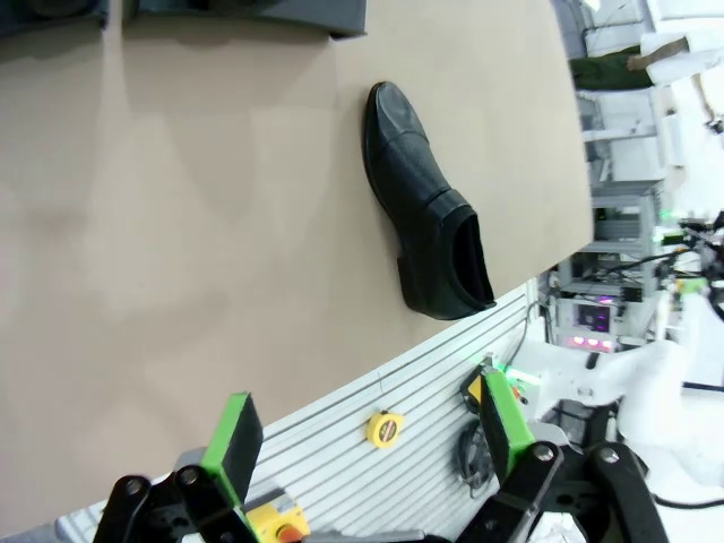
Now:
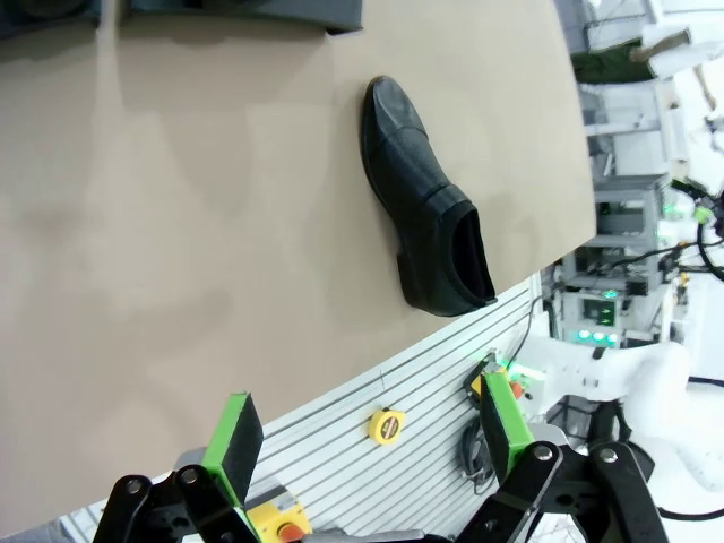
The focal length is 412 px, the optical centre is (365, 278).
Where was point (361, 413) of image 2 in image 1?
[359, 416]
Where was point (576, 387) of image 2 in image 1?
[571, 391]
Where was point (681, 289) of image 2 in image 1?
[676, 295]
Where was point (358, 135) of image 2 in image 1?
[360, 139]
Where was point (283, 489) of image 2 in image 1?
[282, 491]
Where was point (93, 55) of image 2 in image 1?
[98, 56]
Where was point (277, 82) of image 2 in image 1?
[281, 85]
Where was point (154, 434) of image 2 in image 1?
[155, 436]
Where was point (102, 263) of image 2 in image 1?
[105, 263]
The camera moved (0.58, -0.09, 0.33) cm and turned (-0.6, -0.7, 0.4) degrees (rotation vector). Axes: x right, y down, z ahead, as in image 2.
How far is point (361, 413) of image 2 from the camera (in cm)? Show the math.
In image 1: (359, 416)
Lens distortion: small
With the camera's turn undone = (359, 416) rotated by (0.6, 0.7, -0.4) degrees = (365, 411)
Shift in x = 365 - 361 = 4 px, too small to triangulate
Depth by eye: about 63.8 cm
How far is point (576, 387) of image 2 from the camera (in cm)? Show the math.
In image 1: (571, 391)
Lens distortion: too large to triangulate
Depth by eye: about 76.9 cm
